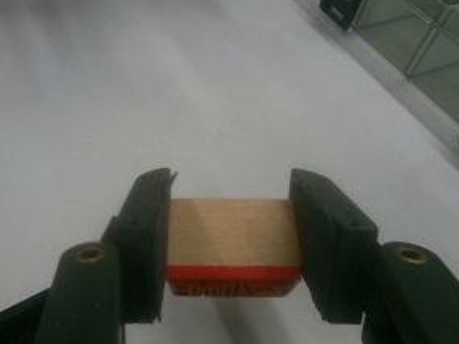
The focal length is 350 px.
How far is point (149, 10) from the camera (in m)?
0.226
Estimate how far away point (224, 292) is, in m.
0.090
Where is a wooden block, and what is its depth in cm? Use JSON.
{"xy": [234, 231], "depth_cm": 9.1}
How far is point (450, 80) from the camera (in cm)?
16.4
